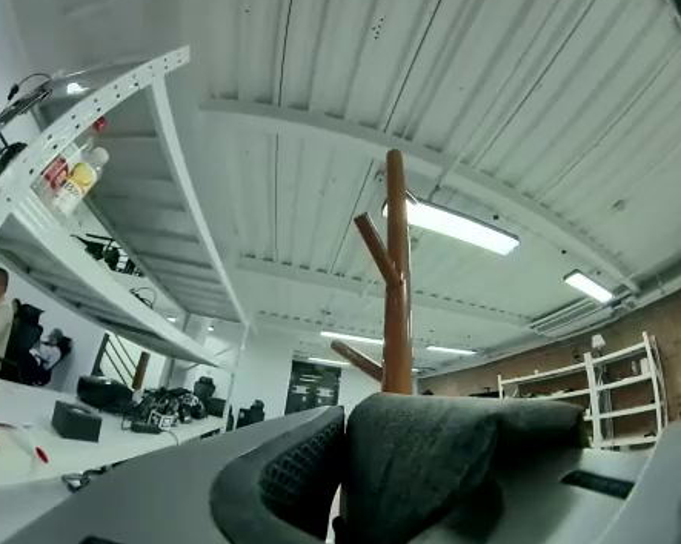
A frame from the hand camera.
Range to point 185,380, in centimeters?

166.5cm

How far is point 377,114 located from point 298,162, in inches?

27.0in

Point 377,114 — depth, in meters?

1.361m

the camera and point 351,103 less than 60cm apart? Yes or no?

no

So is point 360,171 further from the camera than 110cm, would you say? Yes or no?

yes

